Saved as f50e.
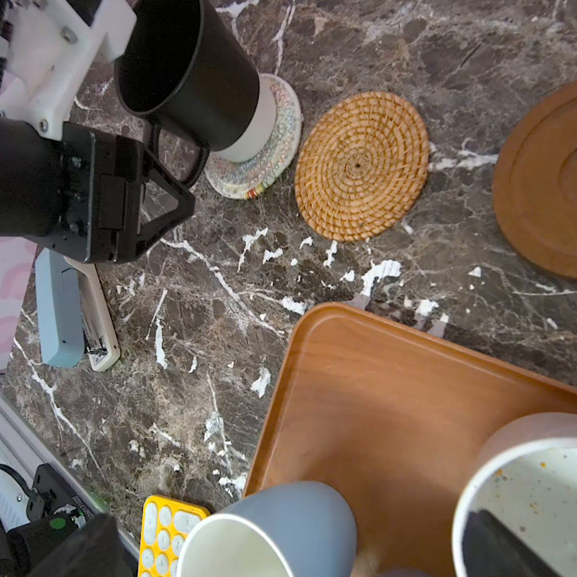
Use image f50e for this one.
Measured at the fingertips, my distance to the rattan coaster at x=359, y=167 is 255mm.
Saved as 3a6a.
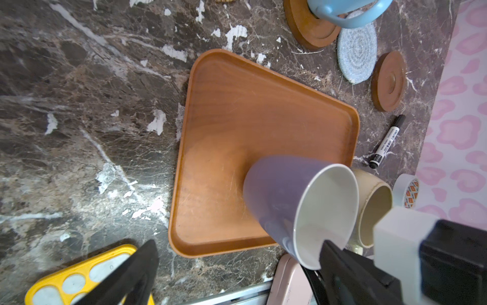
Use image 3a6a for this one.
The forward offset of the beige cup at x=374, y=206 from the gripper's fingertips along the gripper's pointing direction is 127mm.
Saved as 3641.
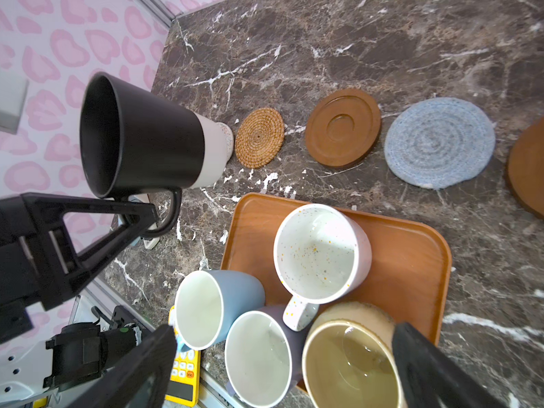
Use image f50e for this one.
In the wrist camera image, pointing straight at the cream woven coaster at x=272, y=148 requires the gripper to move up.
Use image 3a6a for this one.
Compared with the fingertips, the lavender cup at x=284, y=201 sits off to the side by 38mm right.
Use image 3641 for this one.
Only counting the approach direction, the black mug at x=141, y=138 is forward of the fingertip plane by 102mm.
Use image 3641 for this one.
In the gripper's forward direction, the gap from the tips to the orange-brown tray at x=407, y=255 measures 153mm.
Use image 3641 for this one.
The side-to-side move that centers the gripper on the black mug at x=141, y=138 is 101mm left.
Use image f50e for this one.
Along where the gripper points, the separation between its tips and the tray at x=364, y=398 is 160mm.
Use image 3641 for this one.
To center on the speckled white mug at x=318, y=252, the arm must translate right.
